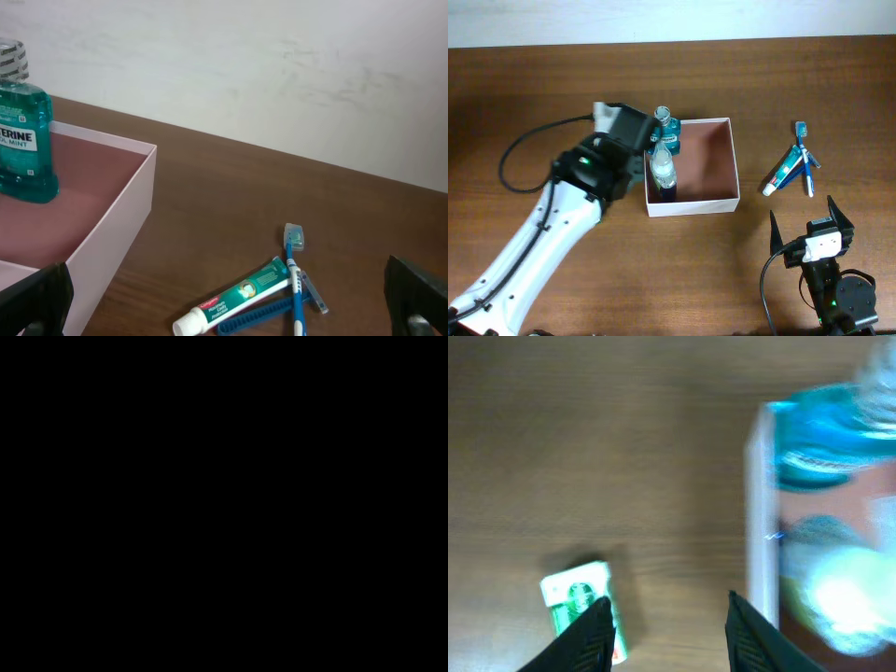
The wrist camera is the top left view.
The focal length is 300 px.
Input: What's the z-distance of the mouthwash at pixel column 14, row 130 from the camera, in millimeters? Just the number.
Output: 302
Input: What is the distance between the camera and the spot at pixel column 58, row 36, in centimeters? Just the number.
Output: 59.6
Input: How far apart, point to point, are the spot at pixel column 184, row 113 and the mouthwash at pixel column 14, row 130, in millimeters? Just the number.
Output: 364
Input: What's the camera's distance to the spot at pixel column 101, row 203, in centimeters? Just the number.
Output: 38.0
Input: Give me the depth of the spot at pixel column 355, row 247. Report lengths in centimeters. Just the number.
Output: 40.8
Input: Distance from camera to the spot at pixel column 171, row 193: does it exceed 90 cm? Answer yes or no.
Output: no
